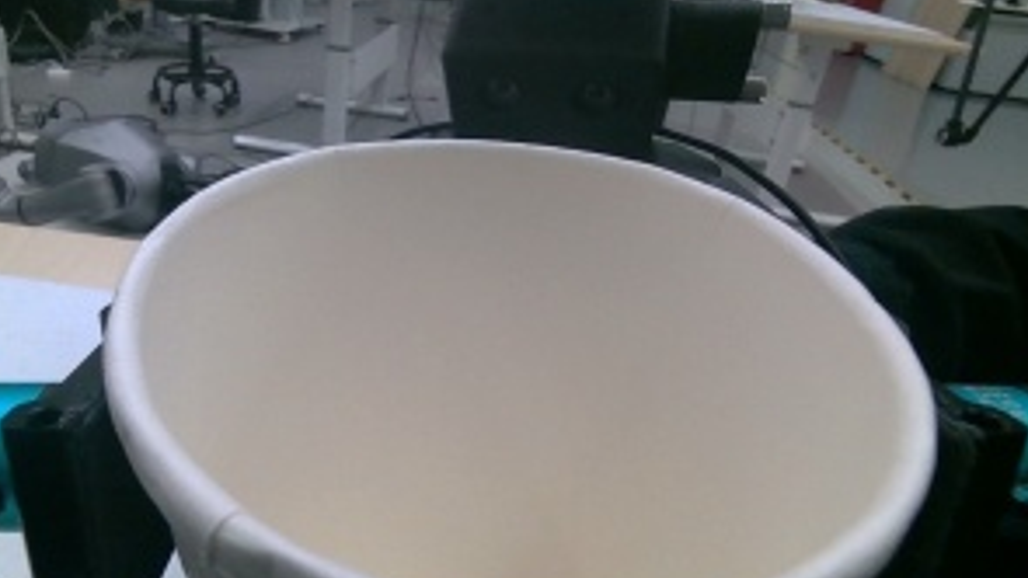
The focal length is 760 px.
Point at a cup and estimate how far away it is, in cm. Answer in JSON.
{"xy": [416, 336], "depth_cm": 10.3}
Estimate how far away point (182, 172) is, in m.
1.94
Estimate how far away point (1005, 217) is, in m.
0.28
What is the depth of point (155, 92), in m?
3.05
